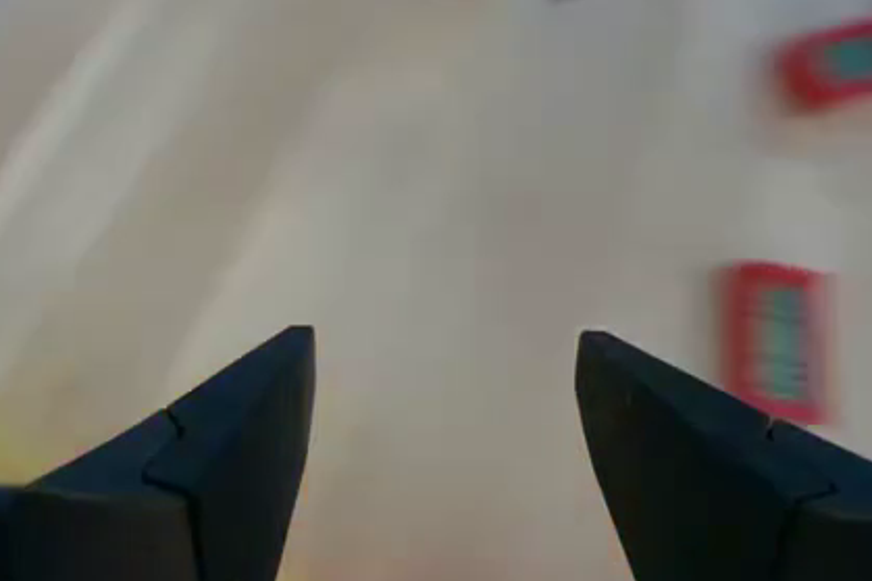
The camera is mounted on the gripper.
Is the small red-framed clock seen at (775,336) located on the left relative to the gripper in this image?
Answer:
No.
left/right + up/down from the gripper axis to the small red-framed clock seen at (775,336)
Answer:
15.0 cm to the right; 7.4 cm down.
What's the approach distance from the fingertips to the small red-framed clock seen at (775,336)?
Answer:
~14.6 cm.
